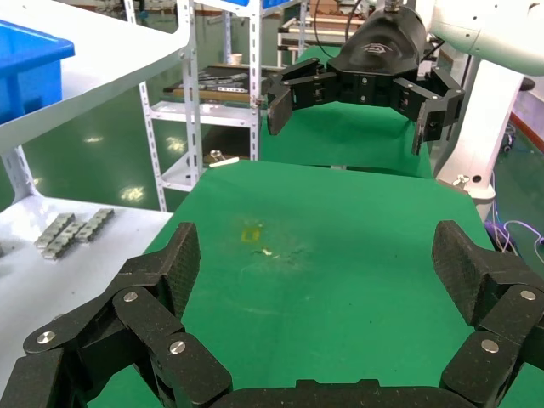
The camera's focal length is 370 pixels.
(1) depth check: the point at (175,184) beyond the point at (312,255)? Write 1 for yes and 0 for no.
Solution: 1
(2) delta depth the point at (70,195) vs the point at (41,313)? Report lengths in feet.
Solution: 5.7 feet
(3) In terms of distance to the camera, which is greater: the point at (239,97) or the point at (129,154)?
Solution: the point at (129,154)
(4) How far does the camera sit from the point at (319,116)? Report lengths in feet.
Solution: 4.4 feet
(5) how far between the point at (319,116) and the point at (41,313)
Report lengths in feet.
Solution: 3.4 feet
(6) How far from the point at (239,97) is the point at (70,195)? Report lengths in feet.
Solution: 4.8 feet
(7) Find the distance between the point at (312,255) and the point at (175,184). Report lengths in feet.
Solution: 3.8 feet
